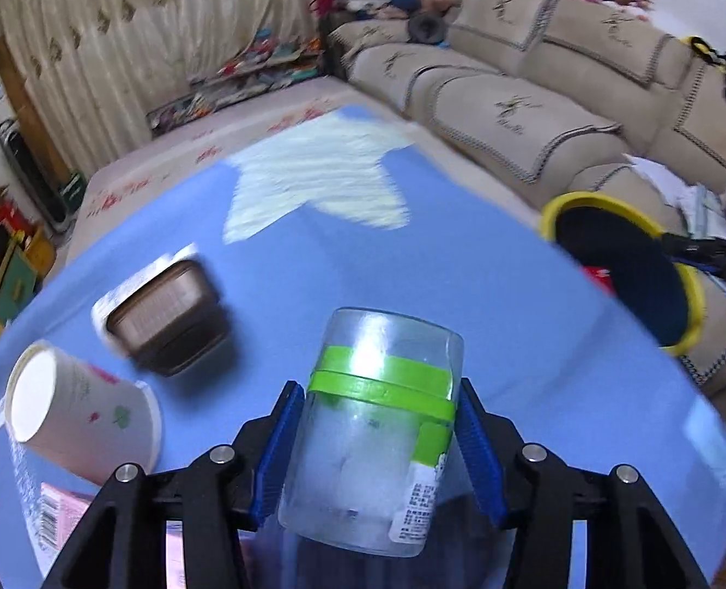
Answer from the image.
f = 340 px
(1) Report the depth value at the point at x=442, y=46. Report lengths in cm. Digits only.
Solution: 157.4
(2) What is the direct line distance between the point at x=442, y=46 and the point at x=519, y=387? Report lengths in cm. Digits only.
Solution: 213.1
(3) I'm trying to tell which is farther from the camera, the point at x=420, y=301 or the point at x=577, y=55.
Solution: point at x=577, y=55
(4) Next: the point at x=502, y=133 or the point at x=121, y=200, which is closer to the camera?
Solution: point at x=502, y=133
(5) From where the camera sits, does the point at x=635, y=163 lie nearer than the point at x=519, y=387?
Solution: no
